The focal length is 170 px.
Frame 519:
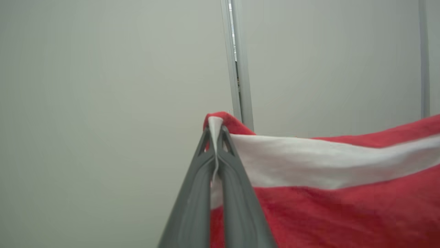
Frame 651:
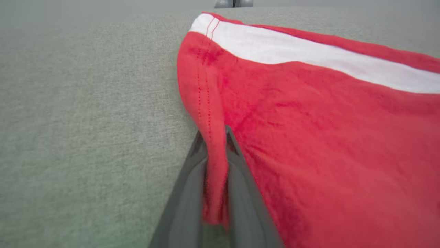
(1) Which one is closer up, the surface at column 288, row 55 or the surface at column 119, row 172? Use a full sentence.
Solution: Depth-wise, of the surface at column 288, row 55 and the surface at column 119, row 172, the nearer is the surface at column 119, row 172.
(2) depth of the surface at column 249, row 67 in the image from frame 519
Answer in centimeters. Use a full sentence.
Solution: Along the camera's viewing axis, the surface at column 249, row 67 in the image from frame 519 is 58.6 centimetres out.
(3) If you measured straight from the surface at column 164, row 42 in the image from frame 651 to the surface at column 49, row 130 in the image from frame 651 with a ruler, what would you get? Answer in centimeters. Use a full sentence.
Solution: The distance from the surface at column 164, row 42 in the image from frame 651 to the surface at column 49, row 130 in the image from frame 651 is 10.3 centimetres.
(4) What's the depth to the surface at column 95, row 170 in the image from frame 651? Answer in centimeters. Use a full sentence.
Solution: The surface at column 95, row 170 in the image from frame 651 is at a depth of 8.8 centimetres.
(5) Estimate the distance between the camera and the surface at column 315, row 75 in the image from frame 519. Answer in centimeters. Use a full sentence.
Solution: The range from the camera to the surface at column 315, row 75 in the image from frame 519 is 63.6 centimetres.
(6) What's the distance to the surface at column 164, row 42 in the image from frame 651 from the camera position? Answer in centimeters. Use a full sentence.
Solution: The photo places the surface at column 164, row 42 in the image from frame 651 at a depth of 14.6 centimetres.
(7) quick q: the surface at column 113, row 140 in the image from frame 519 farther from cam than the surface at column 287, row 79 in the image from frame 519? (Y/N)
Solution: N.
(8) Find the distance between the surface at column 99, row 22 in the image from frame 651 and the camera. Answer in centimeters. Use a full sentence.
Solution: Along the camera's viewing axis, the surface at column 99, row 22 in the image from frame 651 is 16.2 centimetres out.
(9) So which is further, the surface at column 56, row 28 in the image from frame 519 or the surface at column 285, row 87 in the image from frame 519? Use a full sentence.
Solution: Of the surface at column 56, row 28 in the image from frame 519 and the surface at column 285, row 87 in the image from frame 519, the one with the larger depth is the surface at column 285, row 87 in the image from frame 519.
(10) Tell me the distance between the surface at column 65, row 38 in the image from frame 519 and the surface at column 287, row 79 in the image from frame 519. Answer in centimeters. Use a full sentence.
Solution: A straight line from the surface at column 65, row 38 in the image from frame 519 to the surface at column 287, row 79 in the image from frame 519 would be 69.2 centimetres long.
